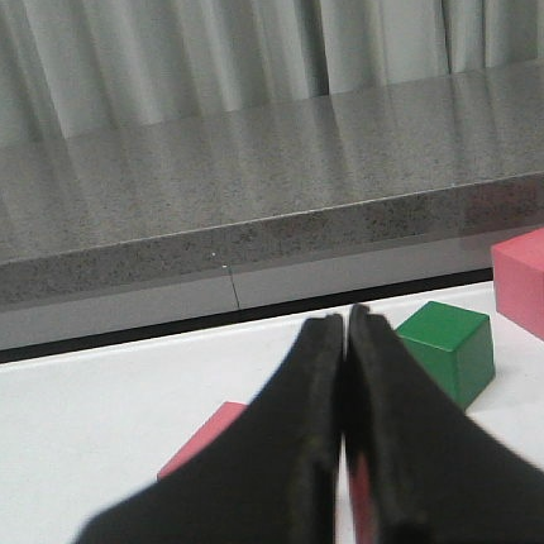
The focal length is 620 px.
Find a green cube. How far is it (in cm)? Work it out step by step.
Pixel: (448, 338)
Endpoints: (422, 308), (490, 379)
Size in pixels = sqrt((490 - 422)^2 + (379 - 308)^2) = 98 px
Actual size: about 6.6 cm
Distance from the camera = focal length * actual size / size in pixels = 620 * 6.6 / 98 = 41.8 cm
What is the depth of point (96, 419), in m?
0.470
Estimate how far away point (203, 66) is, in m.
1.148
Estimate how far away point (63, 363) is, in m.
0.556
